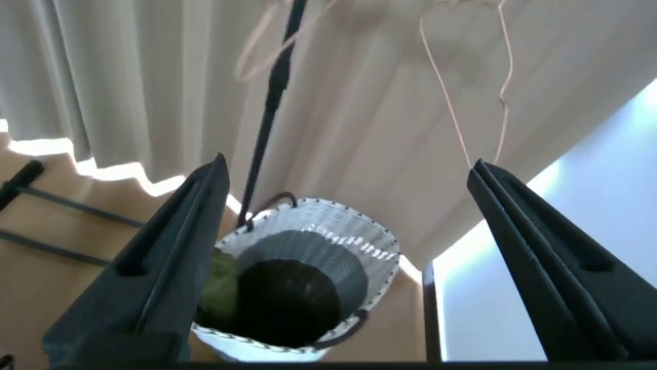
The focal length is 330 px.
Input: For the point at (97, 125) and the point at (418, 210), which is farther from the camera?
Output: The point at (418, 210)
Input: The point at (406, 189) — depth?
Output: About 46.2 inches
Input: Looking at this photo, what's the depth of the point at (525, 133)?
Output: About 35.1 inches
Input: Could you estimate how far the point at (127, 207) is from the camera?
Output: About 43.6 inches
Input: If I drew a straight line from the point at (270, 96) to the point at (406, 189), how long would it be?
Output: About 28.7 inches
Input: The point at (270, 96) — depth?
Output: About 22.5 inches
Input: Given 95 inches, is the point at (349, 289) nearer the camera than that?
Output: Yes
